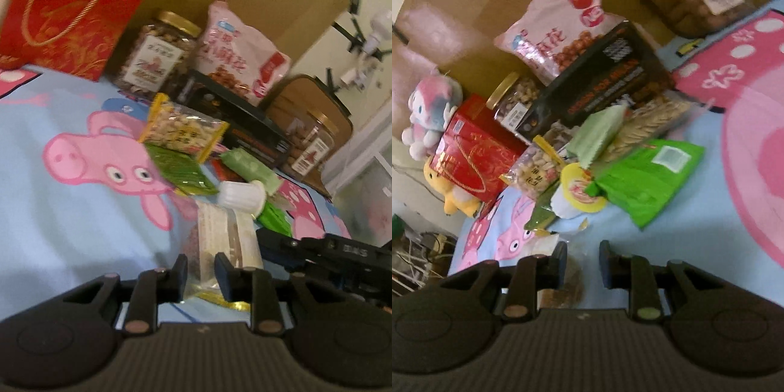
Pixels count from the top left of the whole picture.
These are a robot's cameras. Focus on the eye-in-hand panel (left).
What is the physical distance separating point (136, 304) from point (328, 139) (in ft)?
1.70

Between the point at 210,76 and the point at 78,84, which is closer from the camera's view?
the point at 78,84

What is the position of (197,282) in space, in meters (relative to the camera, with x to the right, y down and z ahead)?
(0.001, 0.058, 0.144)

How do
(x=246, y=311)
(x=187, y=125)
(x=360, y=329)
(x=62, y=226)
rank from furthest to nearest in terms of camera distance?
(x=187, y=125), (x=246, y=311), (x=62, y=226), (x=360, y=329)

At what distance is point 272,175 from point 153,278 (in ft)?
0.78

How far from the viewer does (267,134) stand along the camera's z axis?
327mm

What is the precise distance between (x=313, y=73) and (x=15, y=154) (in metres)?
0.64

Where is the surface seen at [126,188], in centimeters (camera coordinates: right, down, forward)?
(-6.1, -0.7, 19.1)

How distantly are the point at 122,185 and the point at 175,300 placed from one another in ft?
0.41

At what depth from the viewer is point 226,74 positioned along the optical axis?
0.38 metres

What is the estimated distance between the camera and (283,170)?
48.8 cm

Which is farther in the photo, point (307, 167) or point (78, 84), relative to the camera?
point (307, 167)

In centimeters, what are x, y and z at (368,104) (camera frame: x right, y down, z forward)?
(59.1, -32.9, 55.5)

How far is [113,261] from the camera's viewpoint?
138mm

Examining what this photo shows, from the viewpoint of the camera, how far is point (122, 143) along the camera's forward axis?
0.23 metres

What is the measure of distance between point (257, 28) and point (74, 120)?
42.5 cm

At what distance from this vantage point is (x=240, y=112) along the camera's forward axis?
29.7cm

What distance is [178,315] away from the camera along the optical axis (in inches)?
5.43

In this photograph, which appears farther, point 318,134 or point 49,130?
point 318,134

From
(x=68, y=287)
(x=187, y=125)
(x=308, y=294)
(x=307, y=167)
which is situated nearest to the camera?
(x=308, y=294)

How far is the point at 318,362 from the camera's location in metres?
0.04

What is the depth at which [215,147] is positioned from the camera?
12.03 inches

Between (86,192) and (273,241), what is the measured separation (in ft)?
0.53
